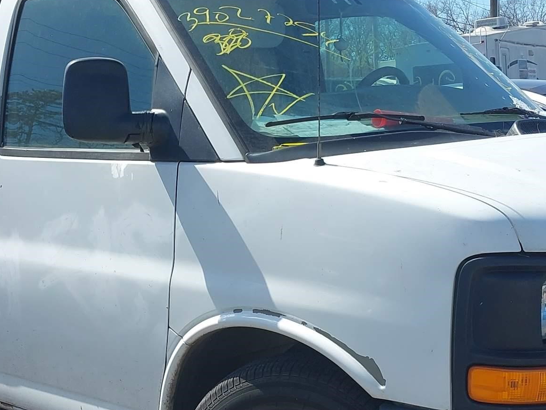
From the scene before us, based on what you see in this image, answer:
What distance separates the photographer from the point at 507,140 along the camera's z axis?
123 inches

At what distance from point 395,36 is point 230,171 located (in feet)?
3.99

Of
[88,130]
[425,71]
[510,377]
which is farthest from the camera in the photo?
[425,71]

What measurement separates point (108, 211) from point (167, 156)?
34 cm

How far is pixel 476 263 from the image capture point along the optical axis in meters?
2.37

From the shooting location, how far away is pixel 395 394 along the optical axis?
2.47 meters

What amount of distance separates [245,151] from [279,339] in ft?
1.92

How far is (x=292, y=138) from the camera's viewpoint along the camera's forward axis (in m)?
2.94

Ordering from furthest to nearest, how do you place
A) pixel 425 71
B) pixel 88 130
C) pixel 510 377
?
pixel 425 71, pixel 88 130, pixel 510 377

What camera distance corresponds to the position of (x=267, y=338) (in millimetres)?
2902

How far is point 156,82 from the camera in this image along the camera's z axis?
3131 mm

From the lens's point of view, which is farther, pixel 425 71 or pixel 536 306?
pixel 425 71

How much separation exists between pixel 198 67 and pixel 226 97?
5.6 inches

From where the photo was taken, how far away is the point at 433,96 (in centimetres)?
344

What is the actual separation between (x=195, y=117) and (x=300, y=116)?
342 millimetres

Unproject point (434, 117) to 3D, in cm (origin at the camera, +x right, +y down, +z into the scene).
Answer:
(55, -30, 325)

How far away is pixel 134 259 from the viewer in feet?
10.2

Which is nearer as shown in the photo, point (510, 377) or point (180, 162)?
point (510, 377)

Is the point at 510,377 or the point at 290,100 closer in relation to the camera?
the point at 510,377

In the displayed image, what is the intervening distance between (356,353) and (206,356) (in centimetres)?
65

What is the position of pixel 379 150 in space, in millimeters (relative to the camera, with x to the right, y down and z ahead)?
(325, -166, 2914)

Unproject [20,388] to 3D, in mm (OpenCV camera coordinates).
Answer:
(-965, 699, 3527)

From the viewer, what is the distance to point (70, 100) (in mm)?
2885
